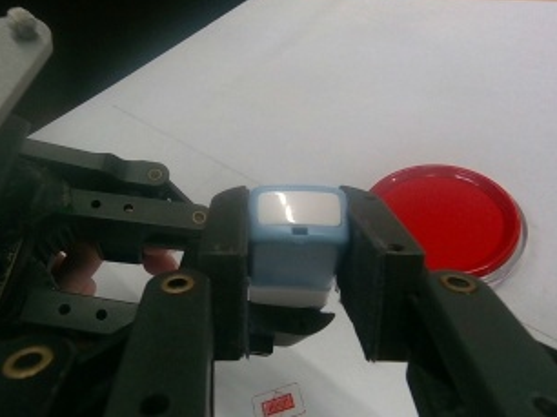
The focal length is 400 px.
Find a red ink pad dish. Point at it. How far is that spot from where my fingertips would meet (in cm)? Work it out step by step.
Where the fingertips would meet: at (289, 221), depth ≈ 11.2 cm
Red ink pad dish: at (461, 215), depth ≈ 19.9 cm
Forward = object depth − fingertip depth = 19.9 − 11.2 = 8.7 cm
Right of the fingertips ≈ 9.4 cm
Down from the fingertips ≈ 0.2 cm
Total distance = √(forward² + right² + down²) = √(8.7² + 9.4² + 0.2²) = 12.8 cm
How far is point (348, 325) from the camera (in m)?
0.189
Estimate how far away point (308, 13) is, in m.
0.457
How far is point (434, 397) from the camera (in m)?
0.065
